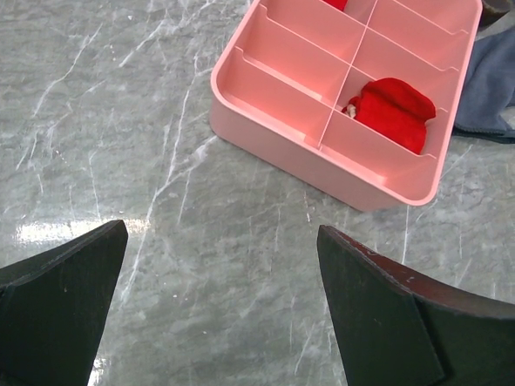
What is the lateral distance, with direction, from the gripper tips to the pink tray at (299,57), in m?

0.073 m to the right or so.

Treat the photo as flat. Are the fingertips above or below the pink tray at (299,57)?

The fingertips appear below the pink tray at (299,57) in the photo.

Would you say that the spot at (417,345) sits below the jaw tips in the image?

Yes.

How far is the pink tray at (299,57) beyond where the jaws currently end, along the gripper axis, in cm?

Approx. 27.2 cm.

